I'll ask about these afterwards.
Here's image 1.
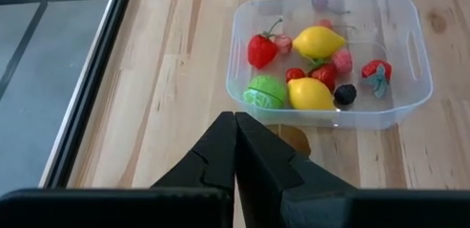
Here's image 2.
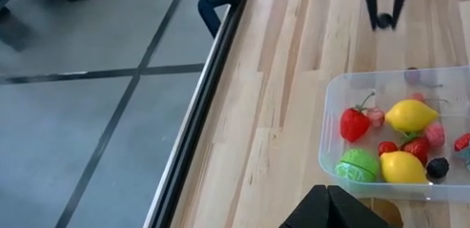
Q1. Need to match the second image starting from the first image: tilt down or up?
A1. up

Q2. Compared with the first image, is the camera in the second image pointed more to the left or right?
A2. left

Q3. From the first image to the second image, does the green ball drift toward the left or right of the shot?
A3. right

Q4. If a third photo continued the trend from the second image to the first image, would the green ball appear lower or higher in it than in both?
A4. higher

